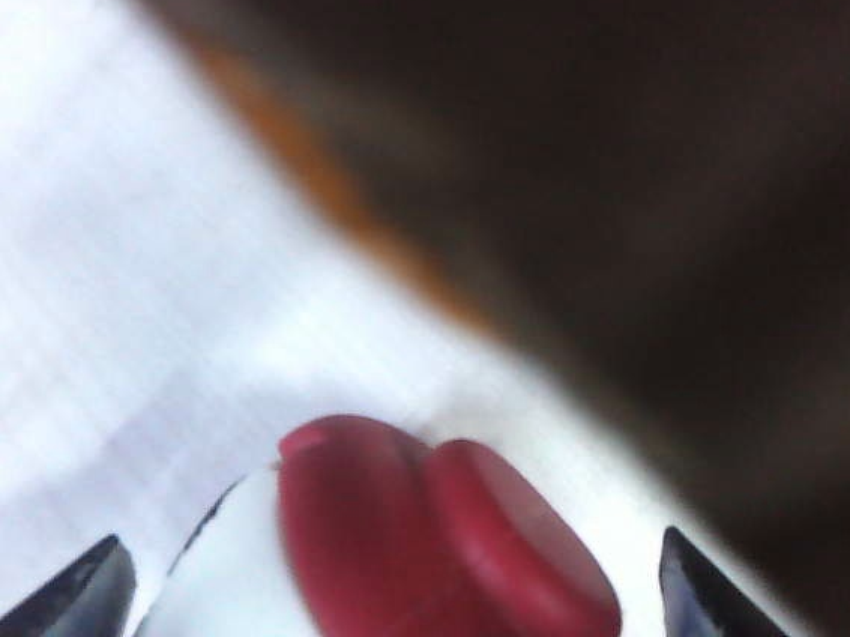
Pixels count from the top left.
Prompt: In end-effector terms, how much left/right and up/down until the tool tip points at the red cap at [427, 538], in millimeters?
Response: 4 millimeters to the right, 4 millimeters up.

